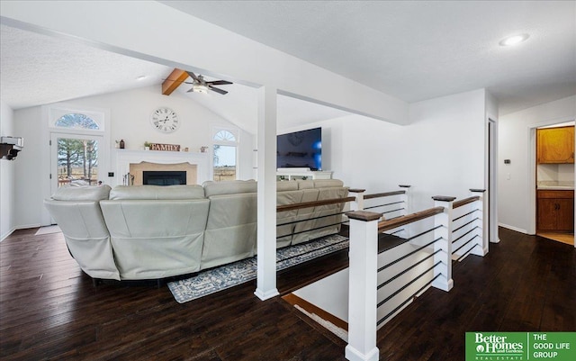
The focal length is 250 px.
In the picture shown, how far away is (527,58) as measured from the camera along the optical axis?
8.34 feet

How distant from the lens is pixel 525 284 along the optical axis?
2605 millimetres

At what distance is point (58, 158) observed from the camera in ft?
17.5

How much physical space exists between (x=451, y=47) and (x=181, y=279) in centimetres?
355

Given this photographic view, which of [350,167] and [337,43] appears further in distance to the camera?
[350,167]

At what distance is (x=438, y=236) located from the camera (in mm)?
2598

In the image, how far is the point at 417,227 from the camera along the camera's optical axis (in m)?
4.26

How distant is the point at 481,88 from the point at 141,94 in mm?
7138

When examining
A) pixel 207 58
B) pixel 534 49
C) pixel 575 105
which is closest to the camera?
pixel 207 58

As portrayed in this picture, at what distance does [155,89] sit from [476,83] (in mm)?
6937

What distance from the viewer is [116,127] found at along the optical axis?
607 cm

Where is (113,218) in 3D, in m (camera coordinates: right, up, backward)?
(-1.69, -0.37, -2.44)

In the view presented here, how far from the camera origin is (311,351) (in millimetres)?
1653

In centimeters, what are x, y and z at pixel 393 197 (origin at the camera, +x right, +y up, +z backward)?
(201, -33, -476)

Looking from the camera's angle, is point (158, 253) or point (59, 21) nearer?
point (59, 21)

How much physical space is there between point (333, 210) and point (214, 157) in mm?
4736

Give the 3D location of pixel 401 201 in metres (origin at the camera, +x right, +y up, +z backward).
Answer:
(2.00, -0.36, -4.40)

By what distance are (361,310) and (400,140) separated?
144 inches

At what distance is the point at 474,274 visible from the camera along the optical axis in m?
2.89

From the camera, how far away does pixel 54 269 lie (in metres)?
2.95

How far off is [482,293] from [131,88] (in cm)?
768

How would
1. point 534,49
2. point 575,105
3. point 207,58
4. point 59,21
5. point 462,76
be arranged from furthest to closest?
point 575,105 → point 462,76 → point 534,49 → point 207,58 → point 59,21

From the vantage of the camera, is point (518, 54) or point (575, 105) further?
point (575, 105)
